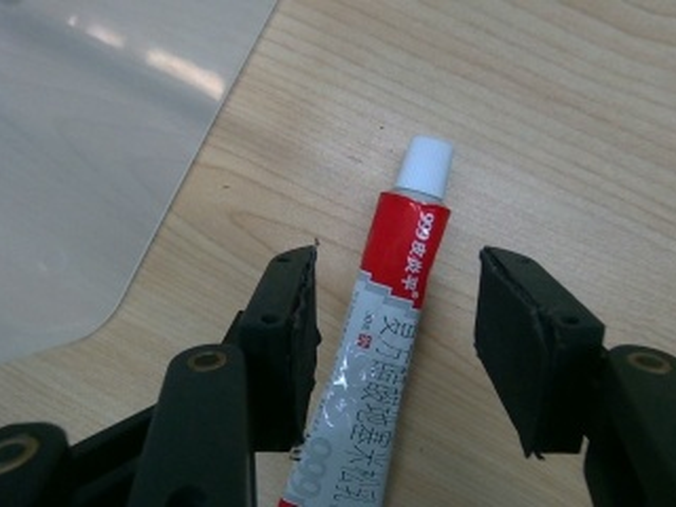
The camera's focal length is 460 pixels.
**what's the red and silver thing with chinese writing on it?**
It's a squeeze tube, likely of ointment.

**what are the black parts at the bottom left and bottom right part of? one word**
Gripper

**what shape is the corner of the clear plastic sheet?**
rounded

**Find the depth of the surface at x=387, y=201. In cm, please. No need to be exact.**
13

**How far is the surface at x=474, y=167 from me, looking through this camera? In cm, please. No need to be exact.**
15

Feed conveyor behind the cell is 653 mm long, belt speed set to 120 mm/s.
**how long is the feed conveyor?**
The feed conveyor is 653 mm long.

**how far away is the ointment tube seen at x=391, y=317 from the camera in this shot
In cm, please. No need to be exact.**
13

